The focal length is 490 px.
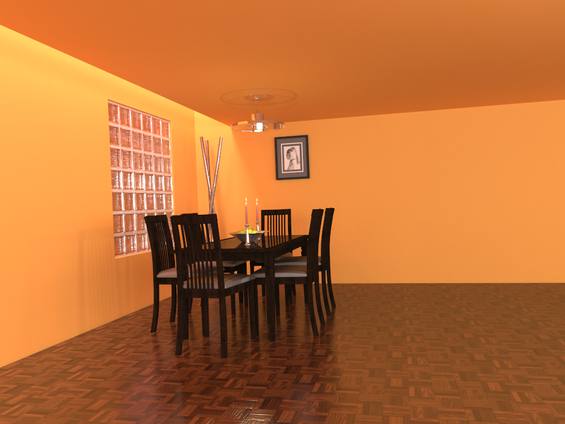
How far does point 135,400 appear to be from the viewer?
2.15 meters

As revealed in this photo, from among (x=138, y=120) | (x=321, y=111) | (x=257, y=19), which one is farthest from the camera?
(x=321, y=111)

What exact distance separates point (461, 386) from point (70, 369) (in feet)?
6.49

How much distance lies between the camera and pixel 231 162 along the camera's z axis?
17.5ft

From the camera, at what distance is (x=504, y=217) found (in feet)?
15.5

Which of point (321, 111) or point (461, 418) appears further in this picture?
point (321, 111)

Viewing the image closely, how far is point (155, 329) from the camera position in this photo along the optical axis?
3366mm

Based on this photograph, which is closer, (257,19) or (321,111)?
(257,19)

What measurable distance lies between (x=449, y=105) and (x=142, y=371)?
142 inches

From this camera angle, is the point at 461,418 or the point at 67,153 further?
the point at 67,153

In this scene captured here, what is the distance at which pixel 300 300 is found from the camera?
4283mm

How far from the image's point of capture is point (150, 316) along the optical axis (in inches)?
153

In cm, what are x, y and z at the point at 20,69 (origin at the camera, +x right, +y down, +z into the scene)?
(-157, -85, 293)

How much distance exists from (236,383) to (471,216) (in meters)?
3.32

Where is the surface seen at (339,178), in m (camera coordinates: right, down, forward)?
(0.59, -0.35, 5.08)

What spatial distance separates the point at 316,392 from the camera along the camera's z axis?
2164 millimetres

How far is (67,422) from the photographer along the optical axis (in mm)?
1958

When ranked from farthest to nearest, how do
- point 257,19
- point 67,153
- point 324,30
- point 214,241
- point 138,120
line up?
point 138,120
point 67,153
point 214,241
point 324,30
point 257,19

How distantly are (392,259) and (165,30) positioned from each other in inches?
133

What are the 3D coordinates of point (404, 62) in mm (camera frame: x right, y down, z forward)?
(779, -955, 3120)

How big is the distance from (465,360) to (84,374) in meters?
1.97

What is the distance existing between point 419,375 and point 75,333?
2.29 m

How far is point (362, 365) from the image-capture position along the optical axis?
249 cm
